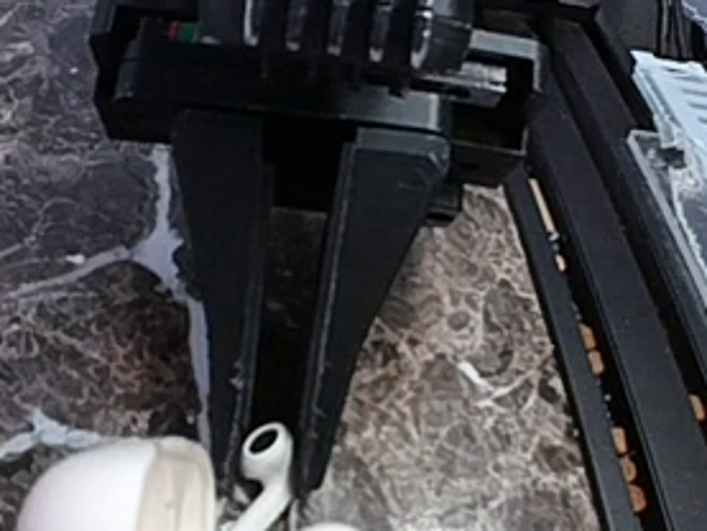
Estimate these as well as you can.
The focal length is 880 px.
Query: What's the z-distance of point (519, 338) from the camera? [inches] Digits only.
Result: 9.7
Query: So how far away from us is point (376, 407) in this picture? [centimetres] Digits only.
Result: 22.0
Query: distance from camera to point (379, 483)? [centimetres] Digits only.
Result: 20.3
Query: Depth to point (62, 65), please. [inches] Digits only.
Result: 12.0
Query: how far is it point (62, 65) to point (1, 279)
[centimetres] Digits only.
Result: 11.1
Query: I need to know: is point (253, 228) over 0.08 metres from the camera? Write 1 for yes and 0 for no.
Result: 1
